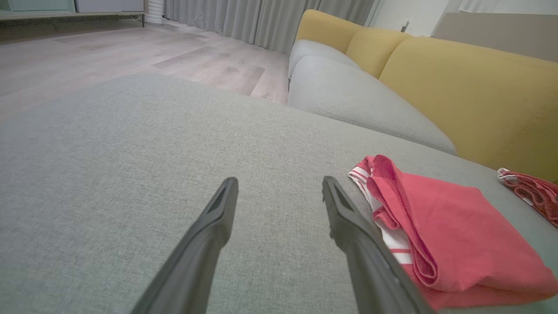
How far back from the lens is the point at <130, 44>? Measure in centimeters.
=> That's 176.0 cm.
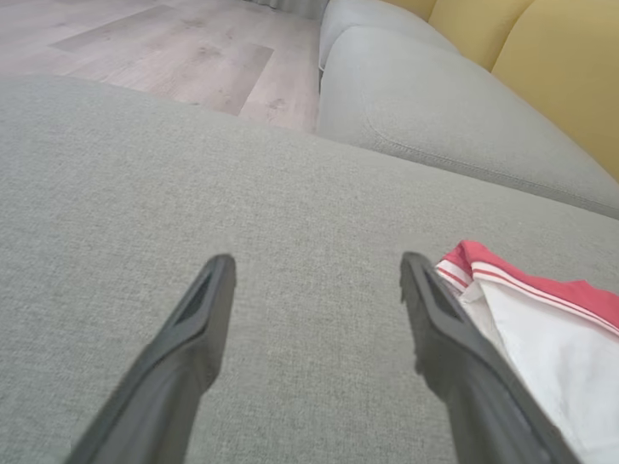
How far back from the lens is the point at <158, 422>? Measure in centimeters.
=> That's 6.3 cm.
